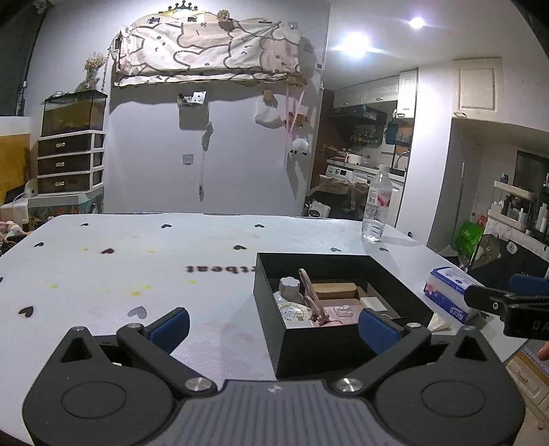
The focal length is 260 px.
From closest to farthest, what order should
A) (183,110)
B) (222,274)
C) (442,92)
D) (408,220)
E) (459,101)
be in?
(222,274), (183,110), (459,101), (442,92), (408,220)

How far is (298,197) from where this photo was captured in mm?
1425

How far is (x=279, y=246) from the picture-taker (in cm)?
59.9

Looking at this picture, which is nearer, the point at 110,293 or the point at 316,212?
the point at 110,293

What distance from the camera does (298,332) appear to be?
0.225 m

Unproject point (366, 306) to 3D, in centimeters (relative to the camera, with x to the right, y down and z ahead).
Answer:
(13.7, 8.3, 35.8)

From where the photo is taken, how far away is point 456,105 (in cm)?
127.7

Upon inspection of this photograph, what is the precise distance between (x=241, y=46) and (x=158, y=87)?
468mm

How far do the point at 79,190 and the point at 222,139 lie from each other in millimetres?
752

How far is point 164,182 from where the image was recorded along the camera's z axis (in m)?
1.211

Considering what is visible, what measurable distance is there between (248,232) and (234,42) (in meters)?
1.060

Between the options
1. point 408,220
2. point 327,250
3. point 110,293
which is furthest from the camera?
point 408,220

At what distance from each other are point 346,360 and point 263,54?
1367mm

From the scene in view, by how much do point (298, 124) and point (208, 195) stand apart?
2.006 ft

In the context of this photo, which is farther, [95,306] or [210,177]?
[210,177]

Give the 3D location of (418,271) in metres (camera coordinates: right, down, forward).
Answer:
(0.349, 0.050, 0.551)

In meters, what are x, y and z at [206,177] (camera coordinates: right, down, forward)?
(-0.351, -0.375, 1.259)

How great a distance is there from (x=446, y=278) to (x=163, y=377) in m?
0.490

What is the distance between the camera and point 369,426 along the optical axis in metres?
0.044

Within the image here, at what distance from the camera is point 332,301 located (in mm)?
367

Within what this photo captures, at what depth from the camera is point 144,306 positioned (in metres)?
0.324

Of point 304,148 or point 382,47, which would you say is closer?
point 304,148

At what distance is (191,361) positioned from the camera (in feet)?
0.824
